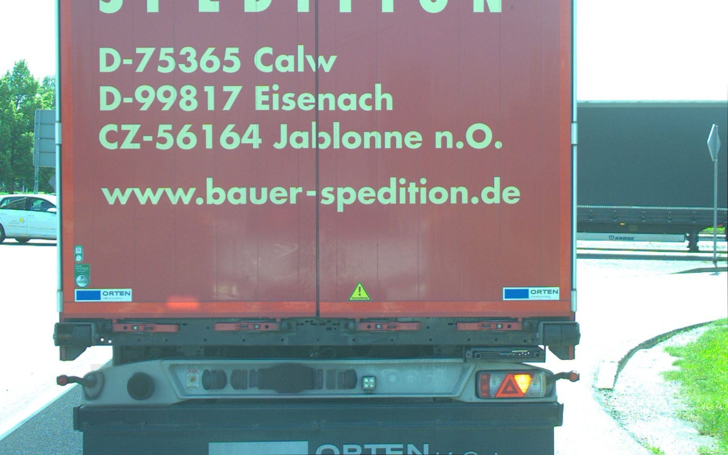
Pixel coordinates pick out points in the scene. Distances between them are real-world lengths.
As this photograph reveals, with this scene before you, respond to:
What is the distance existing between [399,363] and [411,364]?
87 mm

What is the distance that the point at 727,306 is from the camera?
2020 cm

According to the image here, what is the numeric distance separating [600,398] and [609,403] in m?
0.11

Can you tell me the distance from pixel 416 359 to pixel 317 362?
2.11 feet

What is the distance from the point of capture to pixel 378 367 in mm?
8478

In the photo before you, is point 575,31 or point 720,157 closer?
point 575,31

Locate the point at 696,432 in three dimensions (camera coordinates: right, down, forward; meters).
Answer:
(2.35, 1.46, 9.11)

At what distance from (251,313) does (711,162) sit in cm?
2760

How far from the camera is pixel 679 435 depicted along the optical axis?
354 inches

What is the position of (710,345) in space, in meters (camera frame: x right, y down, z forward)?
(3.79, 1.33, 14.11)

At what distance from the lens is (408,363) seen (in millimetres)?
8537

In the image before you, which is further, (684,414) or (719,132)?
(719,132)

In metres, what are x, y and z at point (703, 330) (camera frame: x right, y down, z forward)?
(4.19, 1.31, 15.92)

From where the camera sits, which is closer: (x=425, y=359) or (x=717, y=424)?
(x=425, y=359)

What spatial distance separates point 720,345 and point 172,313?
9167mm

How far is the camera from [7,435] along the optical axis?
27.2 feet

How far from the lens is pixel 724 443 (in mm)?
8662

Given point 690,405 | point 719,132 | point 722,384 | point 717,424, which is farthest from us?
point 719,132

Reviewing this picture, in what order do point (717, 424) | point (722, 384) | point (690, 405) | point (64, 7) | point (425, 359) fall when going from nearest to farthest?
1. point (64, 7)
2. point (425, 359)
3. point (717, 424)
4. point (690, 405)
5. point (722, 384)

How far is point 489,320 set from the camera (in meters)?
6.32

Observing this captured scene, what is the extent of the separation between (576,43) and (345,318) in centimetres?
173

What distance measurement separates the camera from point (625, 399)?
10.4 m

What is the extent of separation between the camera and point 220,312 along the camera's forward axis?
6.28 m
